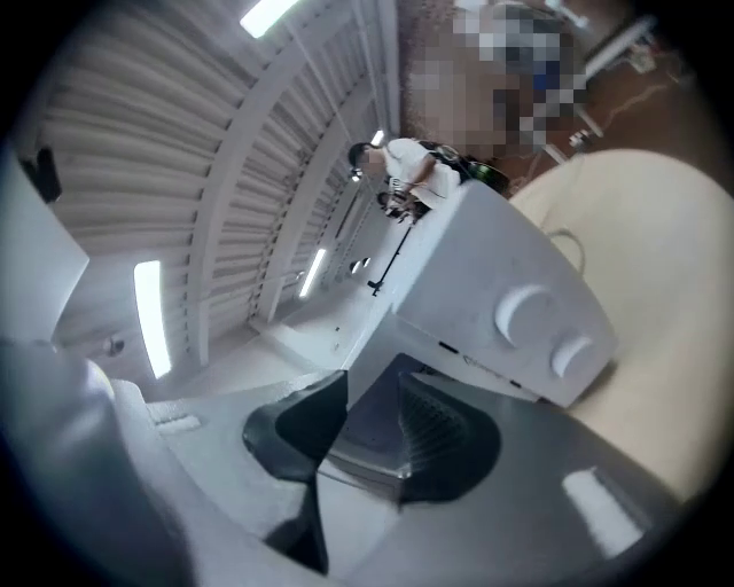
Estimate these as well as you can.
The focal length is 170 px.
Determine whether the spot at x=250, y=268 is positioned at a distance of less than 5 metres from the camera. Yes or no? Yes.
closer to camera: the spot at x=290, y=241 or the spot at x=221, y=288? The spot at x=221, y=288 is in front.
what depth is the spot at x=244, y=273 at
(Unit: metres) Around 2.37 metres.
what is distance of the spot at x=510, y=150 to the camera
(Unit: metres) Somewhere near 2.04 metres.
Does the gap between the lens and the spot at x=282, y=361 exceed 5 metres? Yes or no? No.
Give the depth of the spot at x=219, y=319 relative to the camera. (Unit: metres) That's 2.21 metres.
